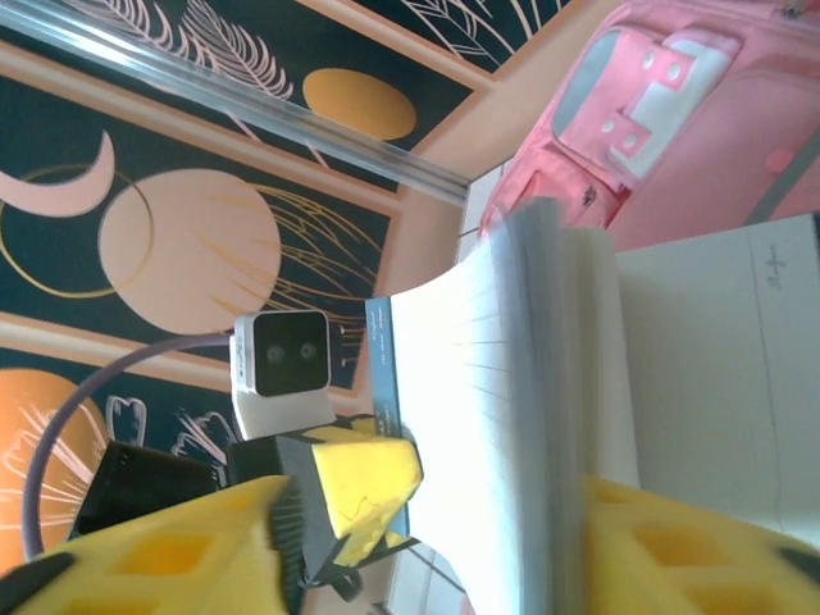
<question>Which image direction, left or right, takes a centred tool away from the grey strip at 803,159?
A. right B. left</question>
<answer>B</answer>
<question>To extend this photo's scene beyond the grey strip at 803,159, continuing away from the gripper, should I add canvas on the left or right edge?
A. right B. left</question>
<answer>A</answer>
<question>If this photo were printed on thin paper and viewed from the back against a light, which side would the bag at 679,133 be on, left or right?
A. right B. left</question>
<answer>B</answer>
